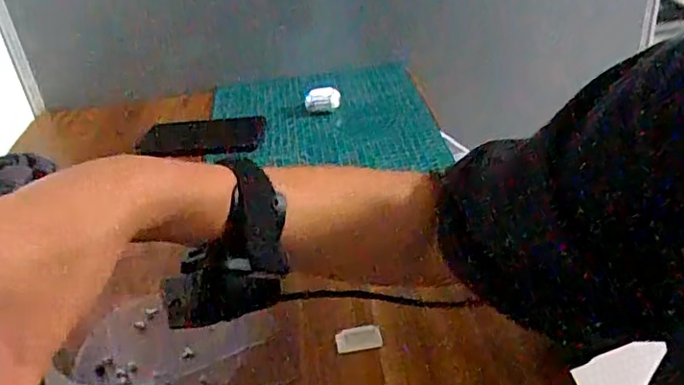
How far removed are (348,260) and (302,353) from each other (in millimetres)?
104

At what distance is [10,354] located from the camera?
0.255m

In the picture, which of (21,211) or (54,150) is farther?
(54,150)

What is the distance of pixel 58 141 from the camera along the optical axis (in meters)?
0.935

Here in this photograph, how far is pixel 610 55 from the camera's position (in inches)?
38.98

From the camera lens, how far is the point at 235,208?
13.04 inches

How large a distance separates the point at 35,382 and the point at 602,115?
0.331 m

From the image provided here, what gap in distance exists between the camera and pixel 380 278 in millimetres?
427

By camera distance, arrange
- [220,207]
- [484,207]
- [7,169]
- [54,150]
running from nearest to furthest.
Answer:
[220,207]
[484,207]
[7,169]
[54,150]

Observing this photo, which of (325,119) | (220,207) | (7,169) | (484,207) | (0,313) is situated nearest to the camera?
(0,313)

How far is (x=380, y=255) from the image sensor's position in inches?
16.20

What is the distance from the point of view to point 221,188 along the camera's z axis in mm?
323

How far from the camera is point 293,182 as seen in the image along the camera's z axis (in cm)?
37.1

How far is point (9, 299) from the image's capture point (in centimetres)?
25.0

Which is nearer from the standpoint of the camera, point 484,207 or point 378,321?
point 484,207

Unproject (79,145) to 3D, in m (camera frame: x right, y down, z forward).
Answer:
(-0.430, -0.077, 0.947)

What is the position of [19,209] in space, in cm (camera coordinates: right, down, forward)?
(-14.9, 0.8, 26.8)

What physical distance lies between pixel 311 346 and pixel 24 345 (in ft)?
0.805

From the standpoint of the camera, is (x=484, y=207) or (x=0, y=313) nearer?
(x=0, y=313)

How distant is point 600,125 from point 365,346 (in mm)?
240

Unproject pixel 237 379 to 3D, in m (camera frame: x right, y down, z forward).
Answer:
(-0.079, 0.142, 0.447)

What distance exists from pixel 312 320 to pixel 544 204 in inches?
7.83

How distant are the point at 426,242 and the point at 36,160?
57.5cm
